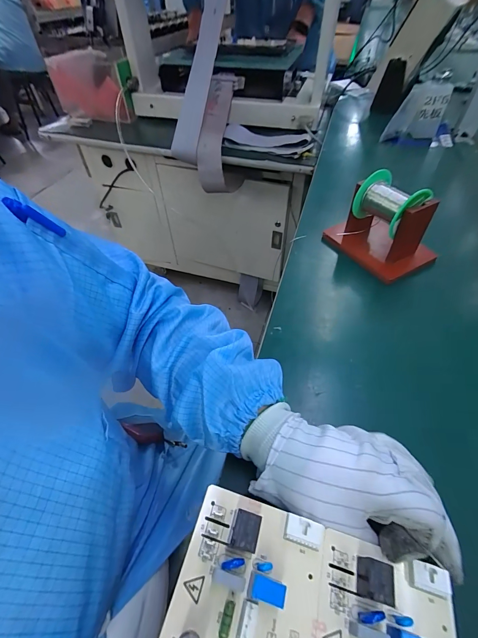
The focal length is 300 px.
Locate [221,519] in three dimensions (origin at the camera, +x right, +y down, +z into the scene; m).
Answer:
(-0.011, 0.129, 0.193)

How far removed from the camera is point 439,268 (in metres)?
0.90

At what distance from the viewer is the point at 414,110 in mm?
691

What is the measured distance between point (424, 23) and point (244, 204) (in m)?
0.62

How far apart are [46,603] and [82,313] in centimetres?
16.7

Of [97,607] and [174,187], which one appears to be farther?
[174,187]

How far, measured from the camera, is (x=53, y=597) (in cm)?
15.3

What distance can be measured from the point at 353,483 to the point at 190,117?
1.09m

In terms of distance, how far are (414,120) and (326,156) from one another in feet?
0.79

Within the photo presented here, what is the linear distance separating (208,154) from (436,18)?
0.61 m

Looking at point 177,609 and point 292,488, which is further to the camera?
point 292,488

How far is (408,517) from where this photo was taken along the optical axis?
0.18 metres

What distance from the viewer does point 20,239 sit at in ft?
0.56

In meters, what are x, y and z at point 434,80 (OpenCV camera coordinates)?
(0.435, -0.529, 0.665)

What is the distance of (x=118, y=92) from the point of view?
94.3 centimetres

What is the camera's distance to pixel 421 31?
72.7cm

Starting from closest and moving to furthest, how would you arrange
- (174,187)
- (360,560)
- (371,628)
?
(371,628)
(360,560)
(174,187)

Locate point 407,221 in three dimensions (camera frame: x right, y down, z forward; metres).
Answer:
(0.212, -0.123, 0.377)

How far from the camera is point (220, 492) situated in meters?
0.20

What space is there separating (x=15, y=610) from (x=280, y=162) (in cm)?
89.3

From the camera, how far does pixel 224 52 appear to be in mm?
958

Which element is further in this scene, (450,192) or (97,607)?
(450,192)

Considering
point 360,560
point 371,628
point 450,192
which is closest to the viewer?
point 371,628
